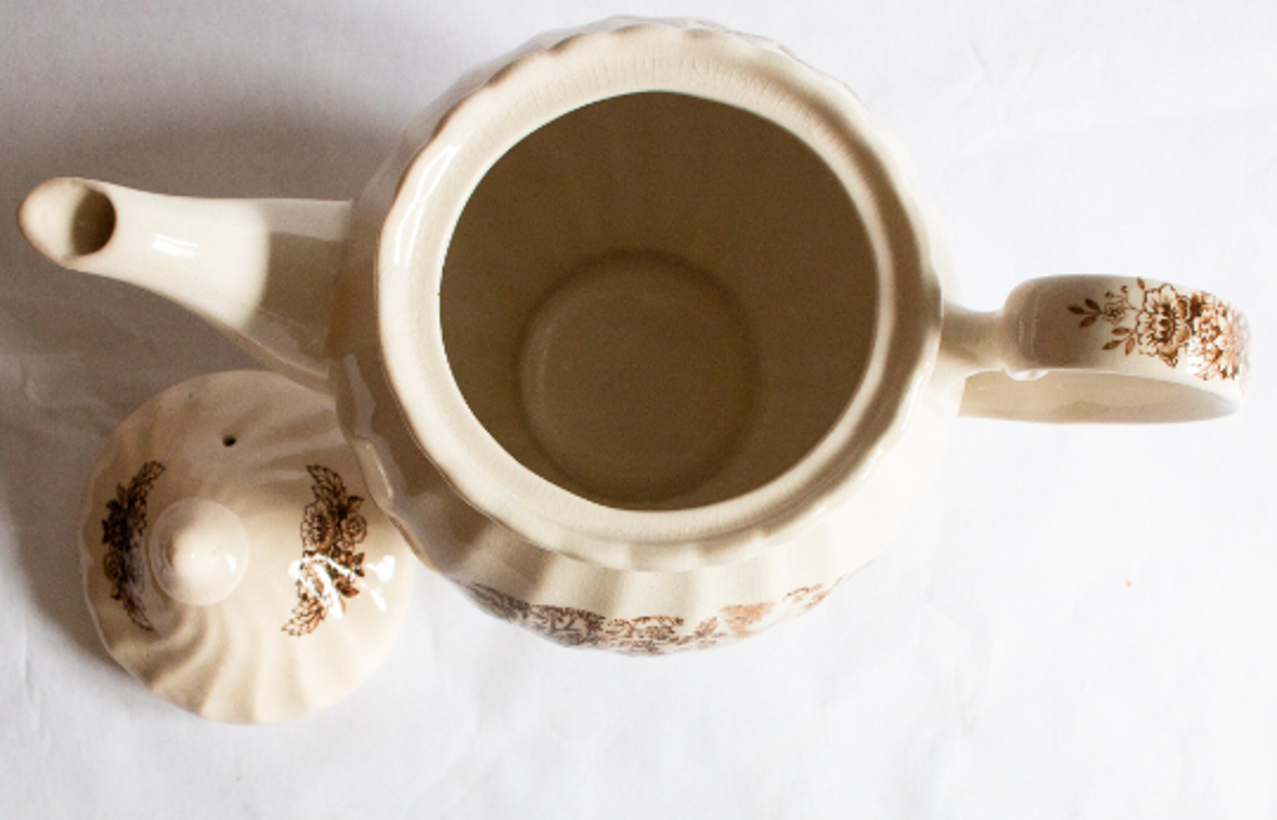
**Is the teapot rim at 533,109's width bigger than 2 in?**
Yes.

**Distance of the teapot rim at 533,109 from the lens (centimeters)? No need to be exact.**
That's 27 cm.

